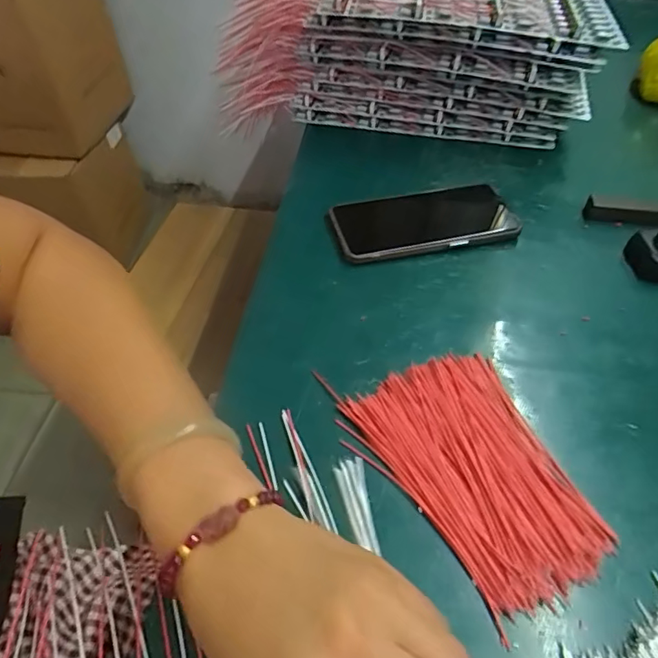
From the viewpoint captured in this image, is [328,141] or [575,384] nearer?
[575,384]

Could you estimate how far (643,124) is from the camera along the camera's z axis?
633mm

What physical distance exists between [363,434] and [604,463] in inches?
6.04

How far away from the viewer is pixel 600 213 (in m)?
0.47

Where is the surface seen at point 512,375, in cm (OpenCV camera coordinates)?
(13.2, 3.4, 36.7)

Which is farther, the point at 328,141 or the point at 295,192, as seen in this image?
the point at 328,141

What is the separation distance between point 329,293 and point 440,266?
9.9 centimetres

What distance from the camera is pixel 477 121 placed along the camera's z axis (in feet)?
1.78

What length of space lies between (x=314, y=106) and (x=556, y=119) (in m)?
0.26

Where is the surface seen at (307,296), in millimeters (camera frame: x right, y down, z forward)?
(-17, -26, 409)

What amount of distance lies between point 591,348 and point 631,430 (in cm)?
6.8

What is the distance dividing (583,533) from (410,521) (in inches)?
3.71

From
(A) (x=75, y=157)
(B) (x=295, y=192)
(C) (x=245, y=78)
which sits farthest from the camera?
(A) (x=75, y=157)

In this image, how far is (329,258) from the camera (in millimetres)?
437

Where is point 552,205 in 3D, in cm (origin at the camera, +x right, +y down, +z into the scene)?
(21.5, -11.8, 48.9)

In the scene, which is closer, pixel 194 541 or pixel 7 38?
pixel 194 541

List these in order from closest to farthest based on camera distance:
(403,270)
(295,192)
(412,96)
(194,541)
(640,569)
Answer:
1. (194,541)
2. (640,569)
3. (403,270)
4. (295,192)
5. (412,96)

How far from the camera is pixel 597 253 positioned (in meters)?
0.45

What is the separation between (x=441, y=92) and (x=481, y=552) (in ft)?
1.48

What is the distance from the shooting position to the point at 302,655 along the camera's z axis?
0.17 m

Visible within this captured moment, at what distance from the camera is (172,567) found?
213 mm

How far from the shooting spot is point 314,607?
0.18 m

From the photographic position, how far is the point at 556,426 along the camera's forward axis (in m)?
0.34
